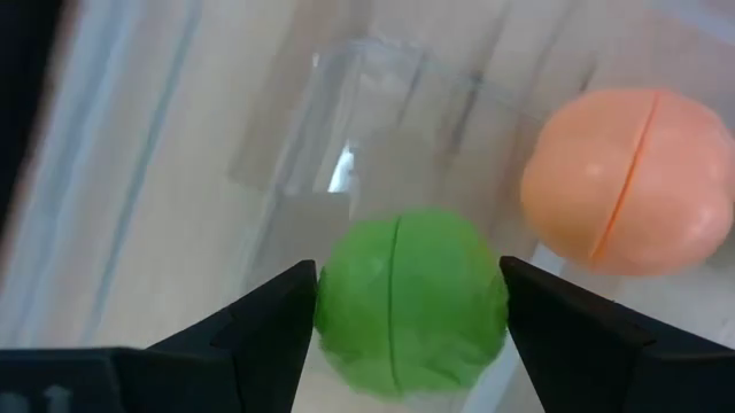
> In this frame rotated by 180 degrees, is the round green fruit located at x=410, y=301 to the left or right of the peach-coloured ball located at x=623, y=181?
Right.
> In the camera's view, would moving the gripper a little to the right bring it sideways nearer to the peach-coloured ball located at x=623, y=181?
Yes.
